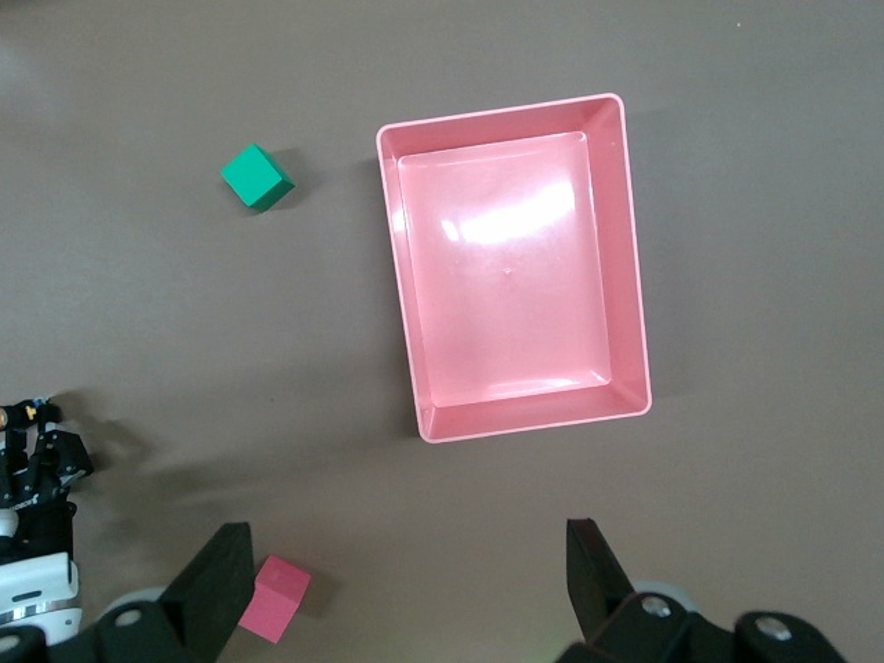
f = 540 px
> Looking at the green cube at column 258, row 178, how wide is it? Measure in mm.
Around 55 millimeters, I'd say.
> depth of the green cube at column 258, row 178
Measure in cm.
57.0 centimeters or so.
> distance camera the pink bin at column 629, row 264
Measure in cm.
Around 54.8 centimeters.
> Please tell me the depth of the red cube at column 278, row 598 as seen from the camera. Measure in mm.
Roughly 630 millimeters from the viewpoint.
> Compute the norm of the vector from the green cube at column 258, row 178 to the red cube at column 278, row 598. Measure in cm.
48.4 centimeters
